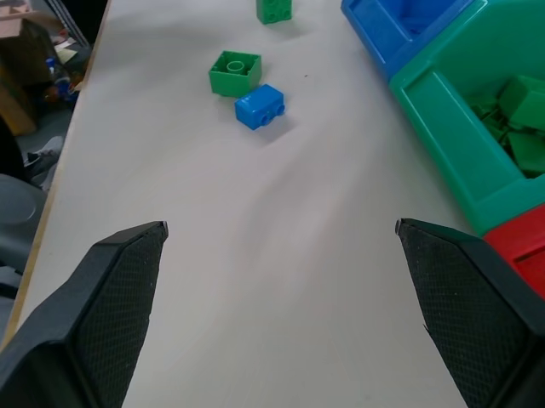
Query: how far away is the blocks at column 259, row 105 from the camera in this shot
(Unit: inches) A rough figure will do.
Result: approx. 9 in
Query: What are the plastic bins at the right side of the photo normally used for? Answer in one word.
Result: Storage
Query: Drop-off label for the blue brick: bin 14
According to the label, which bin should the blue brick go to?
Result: Bin 14
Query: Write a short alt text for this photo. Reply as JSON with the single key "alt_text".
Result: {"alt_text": "A robot gripper over a white table with green and blue toy bricks and colourful plastic bins"}
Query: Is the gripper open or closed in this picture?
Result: The gripper is open.
